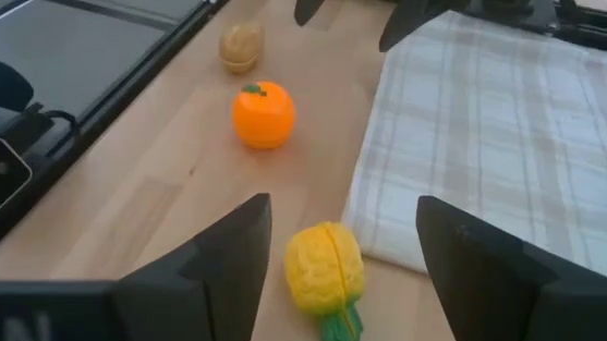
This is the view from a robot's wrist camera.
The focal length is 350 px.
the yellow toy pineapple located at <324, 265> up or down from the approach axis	down
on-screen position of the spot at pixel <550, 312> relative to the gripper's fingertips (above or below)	below
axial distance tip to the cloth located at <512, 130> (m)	0.24
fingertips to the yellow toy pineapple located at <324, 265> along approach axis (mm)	75
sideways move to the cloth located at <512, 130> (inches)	right: 7
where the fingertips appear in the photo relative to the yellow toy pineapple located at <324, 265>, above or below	above
